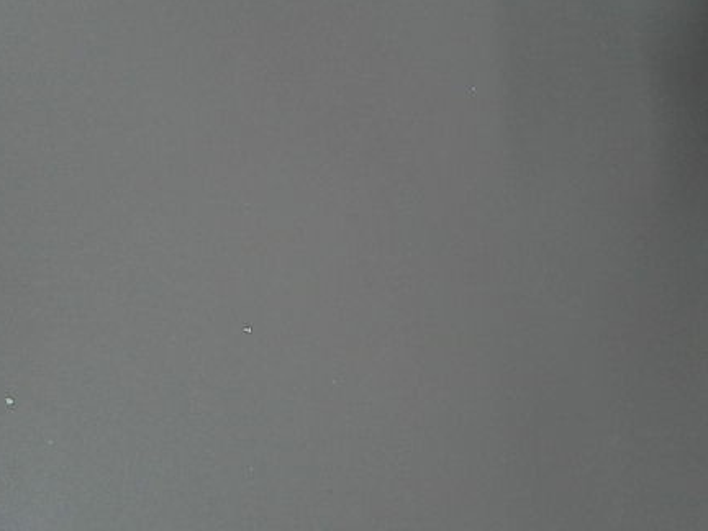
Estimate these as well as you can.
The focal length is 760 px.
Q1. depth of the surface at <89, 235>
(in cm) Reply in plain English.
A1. The z-distance from the camera to the surface at <89, 235> is 33.9cm.

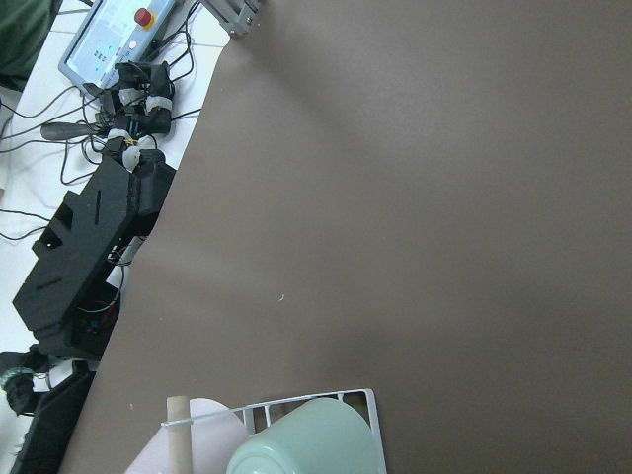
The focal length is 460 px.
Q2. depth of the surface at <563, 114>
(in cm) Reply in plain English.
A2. The z-distance from the camera to the surface at <563, 114> is 35.6cm.

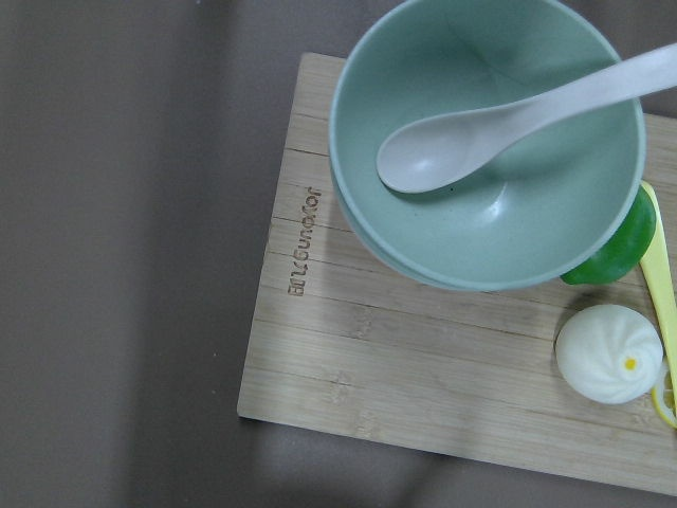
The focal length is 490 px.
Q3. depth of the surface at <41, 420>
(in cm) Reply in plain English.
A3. The z-distance from the camera to the surface at <41, 420> is 33.5cm.

